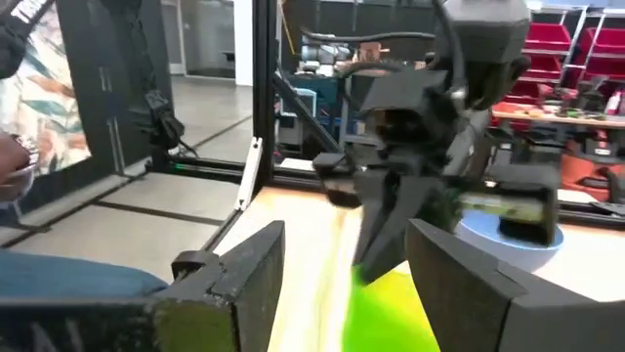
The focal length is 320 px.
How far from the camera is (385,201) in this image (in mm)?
232

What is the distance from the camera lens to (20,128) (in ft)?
5.951

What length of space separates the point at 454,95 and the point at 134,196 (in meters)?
2.491

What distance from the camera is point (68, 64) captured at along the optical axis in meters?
2.010

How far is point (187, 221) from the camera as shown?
202.9 cm

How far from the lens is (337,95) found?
243.6cm

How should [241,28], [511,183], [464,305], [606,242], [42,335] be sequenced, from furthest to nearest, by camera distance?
[241,28] > [606,242] > [511,183] > [464,305] > [42,335]

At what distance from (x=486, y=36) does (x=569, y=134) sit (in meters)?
3.138

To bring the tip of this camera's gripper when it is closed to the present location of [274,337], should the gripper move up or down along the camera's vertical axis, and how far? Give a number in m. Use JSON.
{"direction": "down", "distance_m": 0.152}

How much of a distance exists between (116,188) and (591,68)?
464.1cm

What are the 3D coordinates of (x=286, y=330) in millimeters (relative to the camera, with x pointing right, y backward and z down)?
(-29, -341, 167)

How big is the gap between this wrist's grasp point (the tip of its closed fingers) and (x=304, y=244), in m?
0.391

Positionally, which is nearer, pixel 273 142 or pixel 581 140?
pixel 273 142

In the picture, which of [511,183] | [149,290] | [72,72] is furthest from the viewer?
[72,72]

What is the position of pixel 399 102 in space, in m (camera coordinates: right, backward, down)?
(0.058, -0.211, -0.050)

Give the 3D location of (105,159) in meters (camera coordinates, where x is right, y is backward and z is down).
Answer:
(-1.580, -2.394, -0.128)

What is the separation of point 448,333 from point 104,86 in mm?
2779

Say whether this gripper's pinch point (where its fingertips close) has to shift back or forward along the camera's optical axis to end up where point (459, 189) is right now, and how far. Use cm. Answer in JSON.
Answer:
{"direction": "forward", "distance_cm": 11.0}

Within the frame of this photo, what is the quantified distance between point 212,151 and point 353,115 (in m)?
1.311

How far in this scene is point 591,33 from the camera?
126.38 inches

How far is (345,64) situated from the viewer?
2.578 meters

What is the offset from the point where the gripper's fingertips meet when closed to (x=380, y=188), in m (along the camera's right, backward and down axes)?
(0.039, -0.124, -0.010)

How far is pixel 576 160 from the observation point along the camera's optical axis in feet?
7.801

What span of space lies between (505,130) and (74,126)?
10.865ft

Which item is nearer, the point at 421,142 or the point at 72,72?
the point at 421,142

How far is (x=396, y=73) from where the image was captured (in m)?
0.227

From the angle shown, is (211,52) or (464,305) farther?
(211,52)
